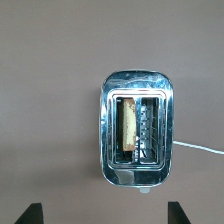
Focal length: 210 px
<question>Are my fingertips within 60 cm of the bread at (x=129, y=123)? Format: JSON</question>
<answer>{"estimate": true}</answer>
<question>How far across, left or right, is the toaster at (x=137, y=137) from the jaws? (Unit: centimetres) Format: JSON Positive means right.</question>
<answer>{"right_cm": 5}</answer>
